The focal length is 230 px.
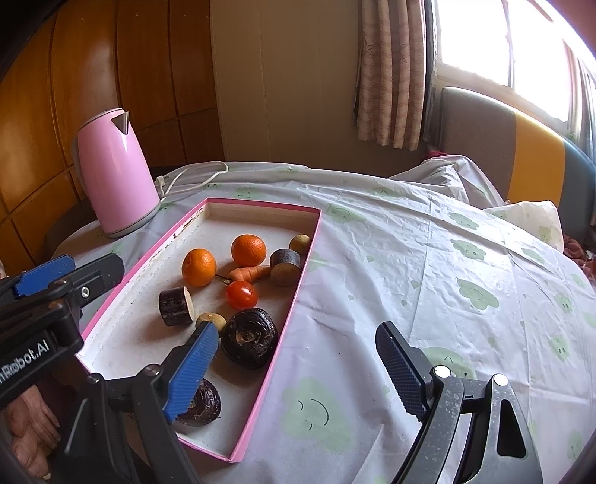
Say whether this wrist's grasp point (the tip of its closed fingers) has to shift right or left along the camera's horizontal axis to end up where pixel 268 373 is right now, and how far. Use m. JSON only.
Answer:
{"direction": "left", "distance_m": 0.020}

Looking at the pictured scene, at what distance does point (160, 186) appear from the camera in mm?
486

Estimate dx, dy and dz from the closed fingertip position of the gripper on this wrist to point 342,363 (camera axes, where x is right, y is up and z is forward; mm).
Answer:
(37, -50, 45)

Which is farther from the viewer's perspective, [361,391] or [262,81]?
[262,81]

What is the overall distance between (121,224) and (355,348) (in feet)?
1.407

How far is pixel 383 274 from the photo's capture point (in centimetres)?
25.5

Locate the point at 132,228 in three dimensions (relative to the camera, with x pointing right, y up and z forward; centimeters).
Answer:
(-30.7, 6.0, 34.6)

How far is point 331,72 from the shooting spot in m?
0.941

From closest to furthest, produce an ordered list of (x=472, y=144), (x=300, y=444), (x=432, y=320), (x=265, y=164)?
(x=300, y=444) < (x=432, y=320) < (x=265, y=164) < (x=472, y=144)

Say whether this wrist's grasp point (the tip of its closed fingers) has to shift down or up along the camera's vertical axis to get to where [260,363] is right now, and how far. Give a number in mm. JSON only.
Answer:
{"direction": "down", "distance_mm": 40}

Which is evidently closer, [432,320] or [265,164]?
[432,320]

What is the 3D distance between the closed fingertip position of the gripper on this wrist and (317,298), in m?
0.102

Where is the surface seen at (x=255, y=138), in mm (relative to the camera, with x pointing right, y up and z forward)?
(-291, 859, 1445)

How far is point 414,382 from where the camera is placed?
6.6 centimetres

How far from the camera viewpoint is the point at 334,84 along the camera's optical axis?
3.225ft

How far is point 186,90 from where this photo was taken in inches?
41.72

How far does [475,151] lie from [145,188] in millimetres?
1172

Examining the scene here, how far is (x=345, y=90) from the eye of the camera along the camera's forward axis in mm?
981

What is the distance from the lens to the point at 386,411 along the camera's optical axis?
13.7cm

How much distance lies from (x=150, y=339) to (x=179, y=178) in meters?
0.485

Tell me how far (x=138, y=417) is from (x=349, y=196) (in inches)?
16.42

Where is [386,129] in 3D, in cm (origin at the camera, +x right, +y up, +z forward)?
(41.2, 59.6, 86.1)

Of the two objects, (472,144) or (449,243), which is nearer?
(449,243)

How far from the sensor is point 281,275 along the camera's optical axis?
0.738 ft

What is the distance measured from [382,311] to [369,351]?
0.049m

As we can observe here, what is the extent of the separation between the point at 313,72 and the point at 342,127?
0.392 meters

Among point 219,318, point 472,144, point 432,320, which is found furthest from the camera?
point 472,144
